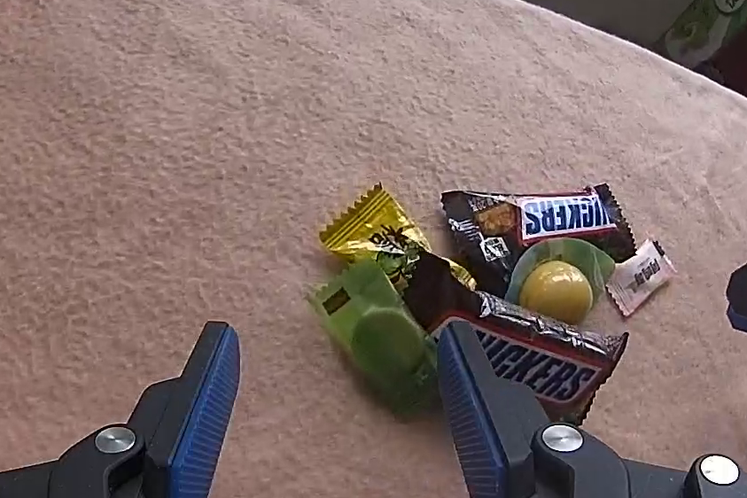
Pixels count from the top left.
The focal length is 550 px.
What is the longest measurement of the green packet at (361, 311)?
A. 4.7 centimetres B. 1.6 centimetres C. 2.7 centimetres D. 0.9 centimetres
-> A
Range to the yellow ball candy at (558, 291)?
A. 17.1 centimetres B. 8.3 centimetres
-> A
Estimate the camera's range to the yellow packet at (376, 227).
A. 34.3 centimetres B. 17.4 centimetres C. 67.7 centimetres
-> B
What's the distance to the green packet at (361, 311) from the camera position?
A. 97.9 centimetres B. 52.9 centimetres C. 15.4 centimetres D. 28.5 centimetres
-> C
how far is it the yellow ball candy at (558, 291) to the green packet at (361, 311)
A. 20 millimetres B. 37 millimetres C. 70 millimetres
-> C
